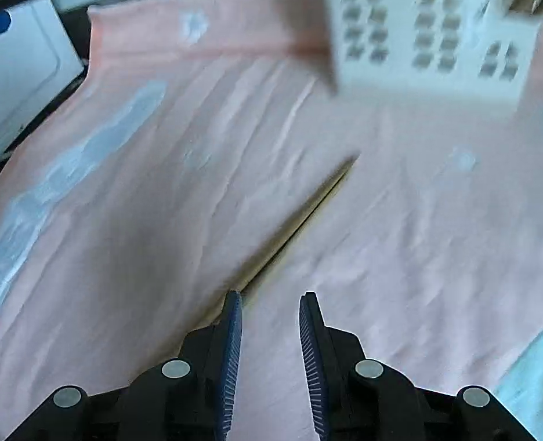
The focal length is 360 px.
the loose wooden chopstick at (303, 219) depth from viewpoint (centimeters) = 25
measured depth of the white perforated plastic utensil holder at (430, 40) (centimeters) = 25
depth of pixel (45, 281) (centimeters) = 26
